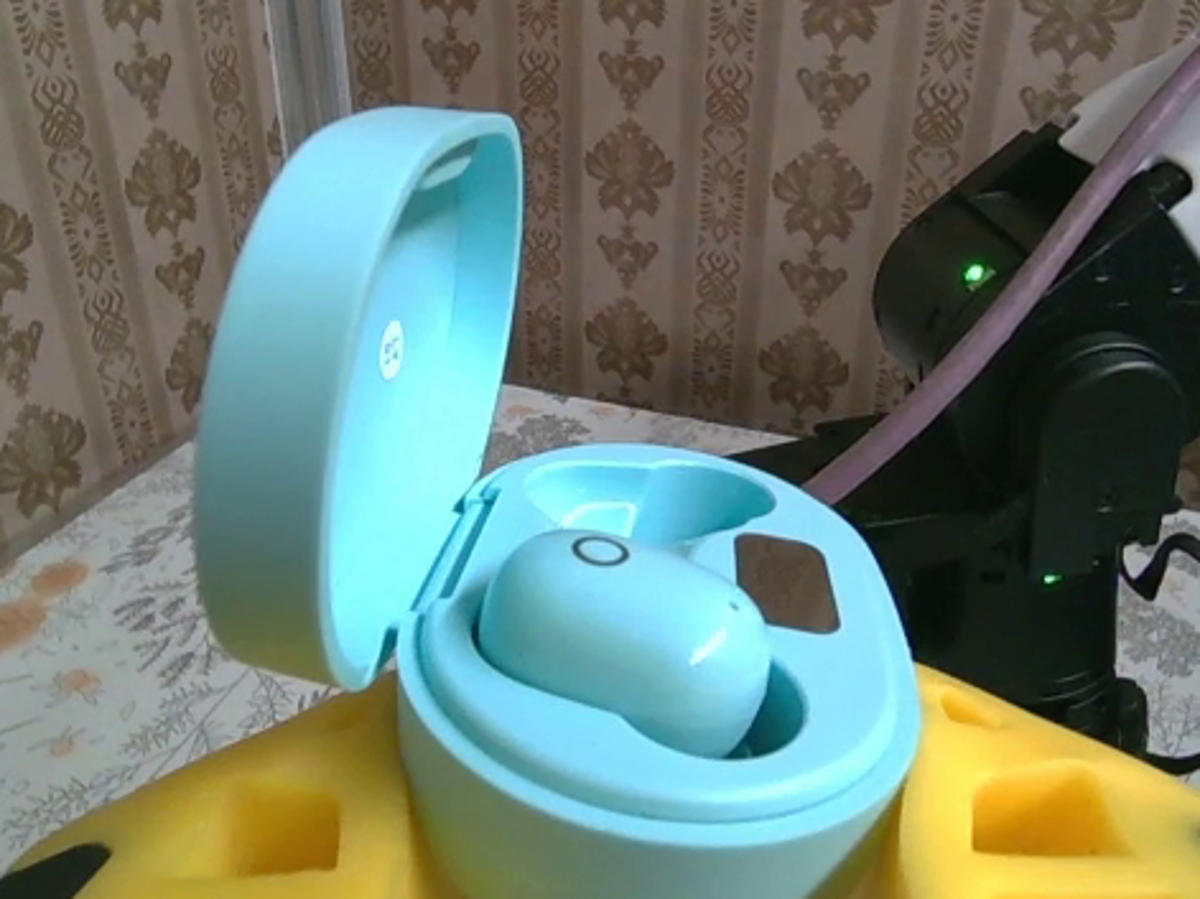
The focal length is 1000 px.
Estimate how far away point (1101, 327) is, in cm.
21.3
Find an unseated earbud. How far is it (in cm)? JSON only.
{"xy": [605, 622], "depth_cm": 6.5}
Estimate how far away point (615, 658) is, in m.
0.064
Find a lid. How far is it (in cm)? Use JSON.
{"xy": [388, 436], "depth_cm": 8.8}
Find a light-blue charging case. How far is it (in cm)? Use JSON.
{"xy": [355, 538], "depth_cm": 7.9}
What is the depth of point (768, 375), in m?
0.754
